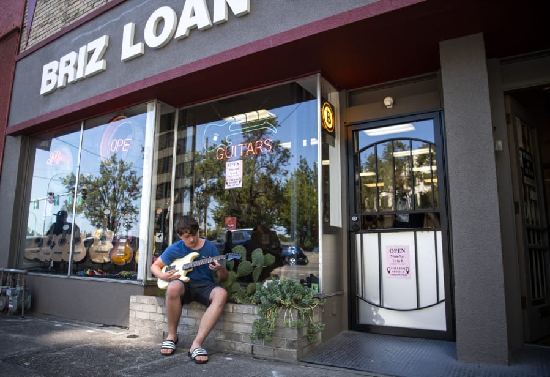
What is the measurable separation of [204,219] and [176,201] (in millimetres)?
487

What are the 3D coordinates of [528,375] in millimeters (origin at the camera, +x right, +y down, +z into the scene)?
(1964, 1446, 3172)

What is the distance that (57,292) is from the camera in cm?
629

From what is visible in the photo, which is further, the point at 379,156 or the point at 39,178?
the point at 39,178

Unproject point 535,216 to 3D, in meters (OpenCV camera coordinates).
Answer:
(2.88, 0.32, 4.54)

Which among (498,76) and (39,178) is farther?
(39,178)

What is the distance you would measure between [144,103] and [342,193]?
3139 millimetres

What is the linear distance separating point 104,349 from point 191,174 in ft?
8.57

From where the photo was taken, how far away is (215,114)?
588 cm

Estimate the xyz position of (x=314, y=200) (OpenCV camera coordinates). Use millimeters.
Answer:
(461, 138, 4750)

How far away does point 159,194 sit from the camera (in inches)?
227

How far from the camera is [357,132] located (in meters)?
5.03

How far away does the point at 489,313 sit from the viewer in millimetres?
3424

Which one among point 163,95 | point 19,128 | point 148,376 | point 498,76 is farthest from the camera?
point 19,128

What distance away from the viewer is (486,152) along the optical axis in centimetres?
358

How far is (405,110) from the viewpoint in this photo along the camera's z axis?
4.70 meters

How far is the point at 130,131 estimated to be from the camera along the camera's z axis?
621 centimetres

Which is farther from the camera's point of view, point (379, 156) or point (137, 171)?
point (137, 171)

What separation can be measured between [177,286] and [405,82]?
11.3 ft

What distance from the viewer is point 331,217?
471 cm

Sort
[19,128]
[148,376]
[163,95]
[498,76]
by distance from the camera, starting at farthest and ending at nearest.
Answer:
[19,128] → [163,95] → [498,76] → [148,376]

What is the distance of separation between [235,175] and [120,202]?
6.49ft

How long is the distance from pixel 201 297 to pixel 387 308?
79.9 inches
